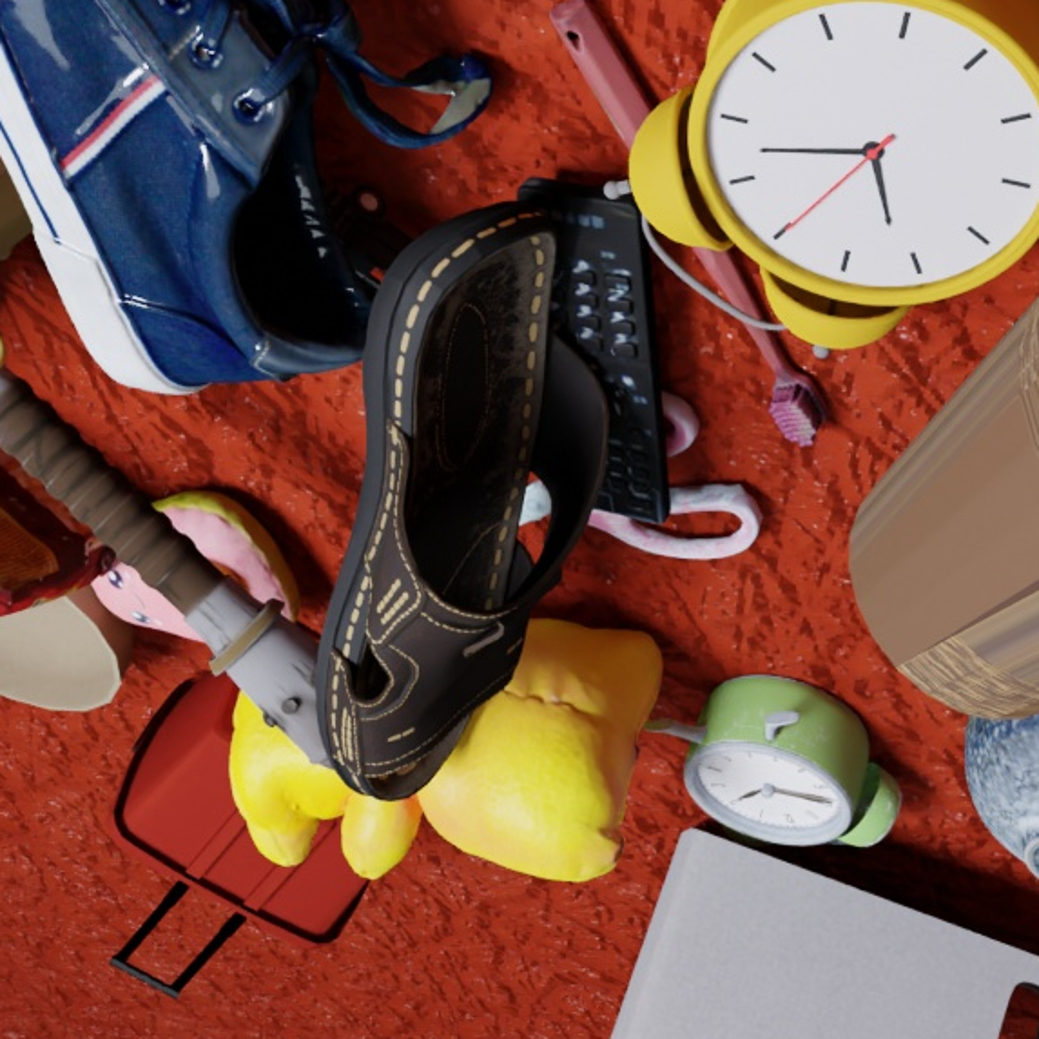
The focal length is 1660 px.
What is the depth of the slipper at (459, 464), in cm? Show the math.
Edge pixels: (504, 202), (414, 793)
Physical span across the view ≈ 21.7 cm
Span in the image = sqrt((504 - 414)^2 + (793 - 202)^2) = 598 px
Distance from the camera = focal length * physical span / span in the image = 1660 * 21.7 / 598 = 60.2 cm
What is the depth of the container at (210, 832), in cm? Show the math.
Edge pixels: (180, 683), (177, 996)
Physical span across the view ≈ 16.9 cm
Span in the image = sqrt((180 - 177)^2 + (996 - 683)^2) = 313 px
Distance from the camera = focal length * physical span / span in the image = 1660 * 16.9 / 313 = 89.6 cm
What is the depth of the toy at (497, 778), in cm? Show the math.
Edge pixels: (230, 746), (636, 751)
Physical span across the view ≈ 18.4 cm
Span in the image = sqrt((636 - 230)^2 + (751 - 746)^2) = 406 px
Distance from the camera = focal length * physical span / span in the image = 1660 * 18.4 / 406 = 75.2 cm
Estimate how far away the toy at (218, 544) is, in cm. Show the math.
Edge pixels: (90, 586), (297, 587)
Physical span across the view ≈ 10.1 cm
Span in the image = sqrt((297 - 90)^2 + (587 - 586)^2) = 207 px
Distance from the camera = focal length * physical span / span in the image = 1660 * 10.1 / 207 = 81.0 cm
